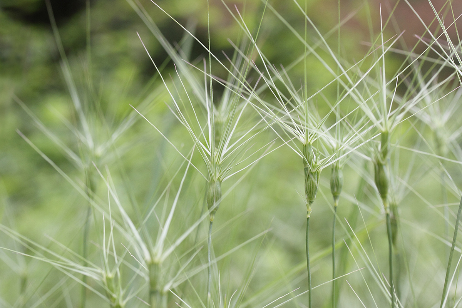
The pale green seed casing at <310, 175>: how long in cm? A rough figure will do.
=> around 2 cm
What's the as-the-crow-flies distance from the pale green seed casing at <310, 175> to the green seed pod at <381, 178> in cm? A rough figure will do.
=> around 2 cm
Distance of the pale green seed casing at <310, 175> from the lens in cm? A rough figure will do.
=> around 13 cm
